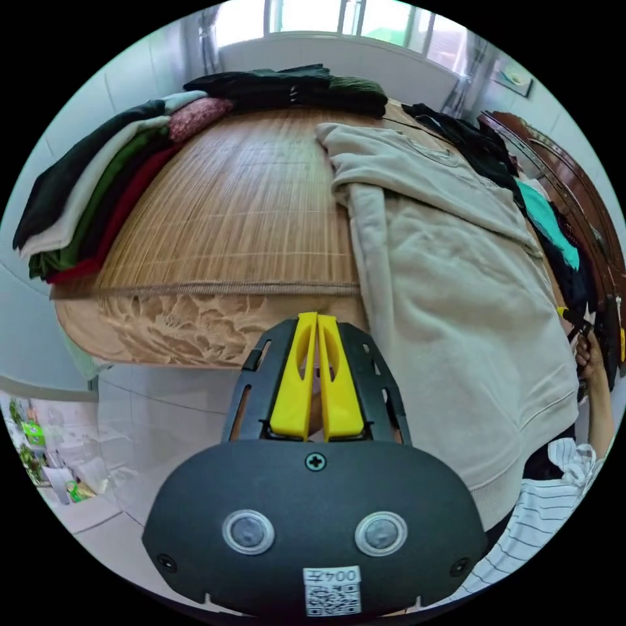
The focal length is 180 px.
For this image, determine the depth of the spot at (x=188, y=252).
From the lens, the spot at (x=188, y=252) is about 17.2 inches away.
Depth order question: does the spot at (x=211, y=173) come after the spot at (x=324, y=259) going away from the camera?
yes
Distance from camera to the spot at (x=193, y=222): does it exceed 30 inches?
no
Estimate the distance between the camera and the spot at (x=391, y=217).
Relative to the camera, the spot at (x=391, y=217) sits at a depth of 18.2 inches.
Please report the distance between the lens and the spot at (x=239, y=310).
The distance from the camera to the spot at (x=239, y=310) is 16.3 inches.
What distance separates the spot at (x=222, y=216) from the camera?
From where the picture was taken, the spot at (x=222, y=216) is about 18.8 inches away.
